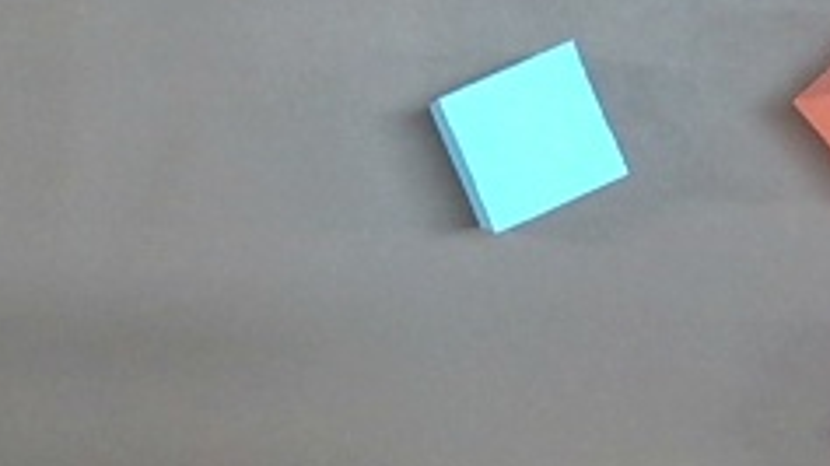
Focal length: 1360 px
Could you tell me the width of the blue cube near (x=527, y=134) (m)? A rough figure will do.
0.06 meters
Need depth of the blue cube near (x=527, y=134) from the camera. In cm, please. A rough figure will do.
55 centimeters
